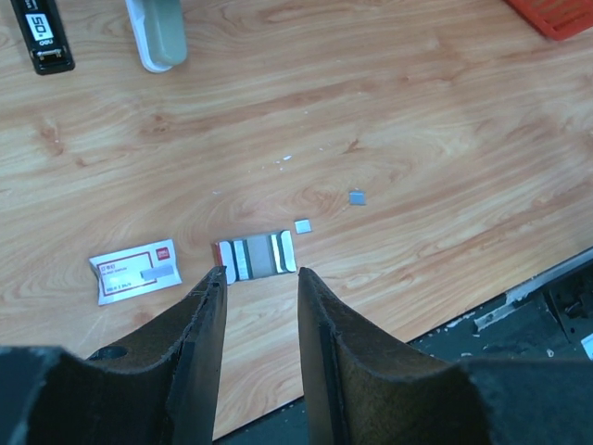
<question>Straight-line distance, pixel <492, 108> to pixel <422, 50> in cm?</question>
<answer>11.1 centimetres</answer>
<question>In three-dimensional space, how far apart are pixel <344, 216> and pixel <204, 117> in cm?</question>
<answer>16.6 centimetres</answer>
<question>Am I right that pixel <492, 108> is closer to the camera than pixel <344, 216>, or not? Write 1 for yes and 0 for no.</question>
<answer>0</answer>
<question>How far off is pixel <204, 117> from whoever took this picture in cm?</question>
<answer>37.1 centimetres</answer>
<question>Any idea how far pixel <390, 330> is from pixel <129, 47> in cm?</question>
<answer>36.6 centimetres</answer>
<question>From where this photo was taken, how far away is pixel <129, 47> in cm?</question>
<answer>35.6 centimetres</answer>
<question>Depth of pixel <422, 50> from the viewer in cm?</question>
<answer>47.7 centimetres</answer>
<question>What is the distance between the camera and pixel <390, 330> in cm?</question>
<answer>40.1 centimetres</answer>
